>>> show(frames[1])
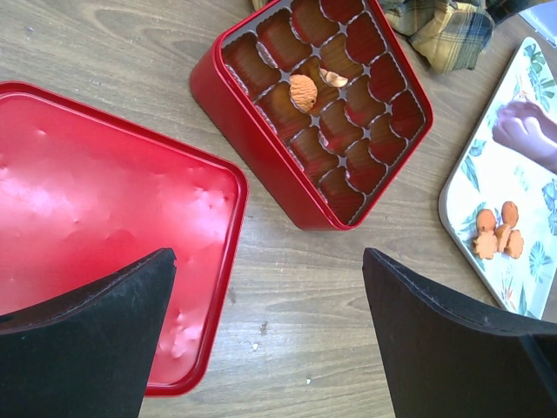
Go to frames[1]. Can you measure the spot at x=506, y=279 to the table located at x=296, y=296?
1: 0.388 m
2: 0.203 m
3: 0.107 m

1

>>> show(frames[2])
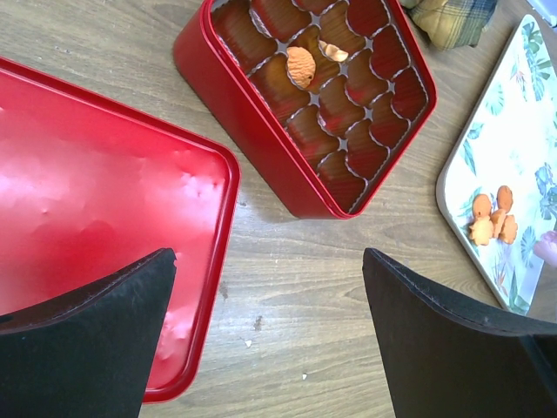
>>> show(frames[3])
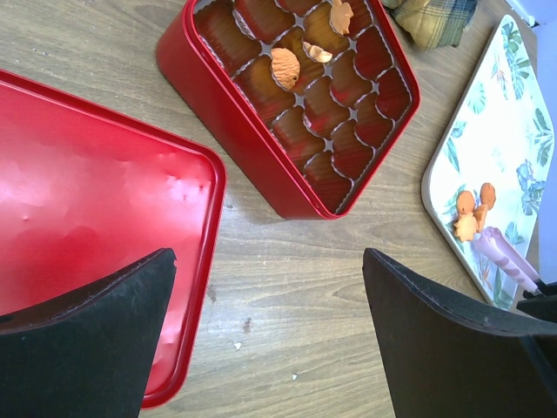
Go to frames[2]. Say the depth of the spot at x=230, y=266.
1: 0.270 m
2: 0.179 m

1

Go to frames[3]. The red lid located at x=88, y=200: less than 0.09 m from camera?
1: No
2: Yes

1

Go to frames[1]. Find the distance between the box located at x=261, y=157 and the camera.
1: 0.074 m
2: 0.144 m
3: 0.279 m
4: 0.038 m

3

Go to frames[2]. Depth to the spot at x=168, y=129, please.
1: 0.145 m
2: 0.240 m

2

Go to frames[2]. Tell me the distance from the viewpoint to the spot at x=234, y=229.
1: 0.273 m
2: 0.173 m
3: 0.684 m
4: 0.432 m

1

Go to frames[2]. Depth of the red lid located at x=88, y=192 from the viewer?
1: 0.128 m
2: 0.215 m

2

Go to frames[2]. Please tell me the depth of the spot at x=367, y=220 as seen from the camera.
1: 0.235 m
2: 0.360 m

2

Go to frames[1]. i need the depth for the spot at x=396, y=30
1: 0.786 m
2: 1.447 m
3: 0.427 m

3

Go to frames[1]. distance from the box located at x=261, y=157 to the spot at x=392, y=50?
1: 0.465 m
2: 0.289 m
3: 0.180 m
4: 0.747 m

3

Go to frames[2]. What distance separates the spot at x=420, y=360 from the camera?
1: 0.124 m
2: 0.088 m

2

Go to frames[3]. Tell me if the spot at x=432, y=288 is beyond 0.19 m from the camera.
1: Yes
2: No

2

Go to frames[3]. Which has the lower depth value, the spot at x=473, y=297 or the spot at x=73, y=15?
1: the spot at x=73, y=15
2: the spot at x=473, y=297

1

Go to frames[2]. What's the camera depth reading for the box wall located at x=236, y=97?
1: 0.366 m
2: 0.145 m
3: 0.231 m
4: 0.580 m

3

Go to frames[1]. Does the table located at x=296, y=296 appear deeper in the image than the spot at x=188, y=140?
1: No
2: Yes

2

